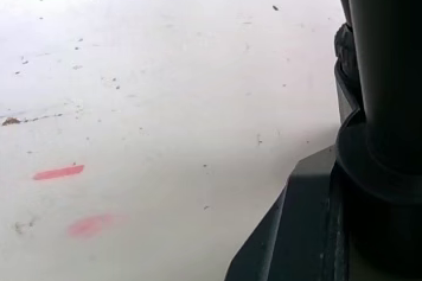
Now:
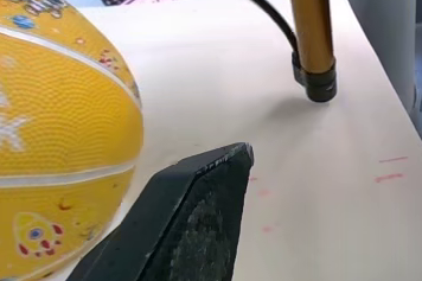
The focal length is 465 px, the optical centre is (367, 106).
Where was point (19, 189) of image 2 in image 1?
out of view
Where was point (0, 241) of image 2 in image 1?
out of view
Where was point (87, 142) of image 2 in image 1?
out of view
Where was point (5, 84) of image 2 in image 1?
out of view
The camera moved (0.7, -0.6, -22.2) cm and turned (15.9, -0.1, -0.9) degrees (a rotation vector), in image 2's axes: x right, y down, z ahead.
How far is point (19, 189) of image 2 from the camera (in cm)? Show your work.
In image 1: out of view, so can't triangulate
Depth ≈ 20.0 cm
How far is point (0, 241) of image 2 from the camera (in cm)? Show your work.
In image 1: out of view, so can't triangulate
Depth ≈ 20.5 cm
